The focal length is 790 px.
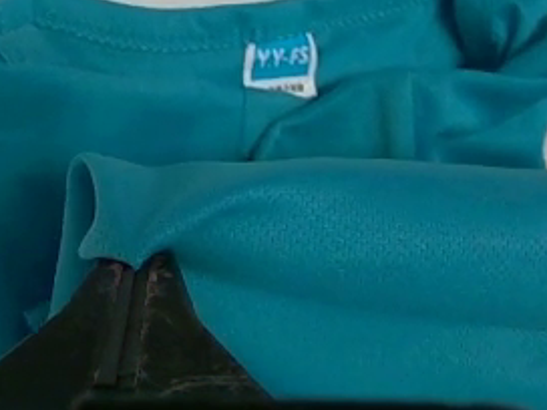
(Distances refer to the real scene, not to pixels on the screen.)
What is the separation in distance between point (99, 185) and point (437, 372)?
0.10 metres

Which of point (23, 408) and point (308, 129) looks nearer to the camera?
point (23, 408)

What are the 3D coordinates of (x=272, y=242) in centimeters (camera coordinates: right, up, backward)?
(-0.1, -0.7, -15.1)

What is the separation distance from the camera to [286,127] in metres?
0.24

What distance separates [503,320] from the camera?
0.627 ft

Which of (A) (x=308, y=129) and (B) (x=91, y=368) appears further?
(A) (x=308, y=129)

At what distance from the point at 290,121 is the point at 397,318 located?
0.276 feet

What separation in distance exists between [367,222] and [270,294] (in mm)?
24

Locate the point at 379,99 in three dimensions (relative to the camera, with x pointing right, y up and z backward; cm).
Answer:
(3.2, 3.3, -25.3)

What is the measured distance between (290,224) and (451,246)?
37 mm

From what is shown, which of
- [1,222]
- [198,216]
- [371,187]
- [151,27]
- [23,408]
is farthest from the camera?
[151,27]

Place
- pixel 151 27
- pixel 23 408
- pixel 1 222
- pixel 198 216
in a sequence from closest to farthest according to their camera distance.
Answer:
1. pixel 23 408
2. pixel 198 216
3. pixel 1 222
4. pixel 151 27

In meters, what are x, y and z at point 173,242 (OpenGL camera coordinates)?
(-0.018, -0.007, -0.141)

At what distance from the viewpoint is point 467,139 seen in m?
0.27

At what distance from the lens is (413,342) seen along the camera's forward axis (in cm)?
19.3

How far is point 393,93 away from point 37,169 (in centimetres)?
11.4

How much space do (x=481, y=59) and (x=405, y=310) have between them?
0.425 ft

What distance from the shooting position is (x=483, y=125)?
0.890 ft

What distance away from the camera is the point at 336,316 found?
0.18 m

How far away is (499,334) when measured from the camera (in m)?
0.20

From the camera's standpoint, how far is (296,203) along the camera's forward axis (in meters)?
0.15

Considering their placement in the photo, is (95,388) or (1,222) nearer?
(95,388)

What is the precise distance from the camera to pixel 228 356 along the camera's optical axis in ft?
0.31
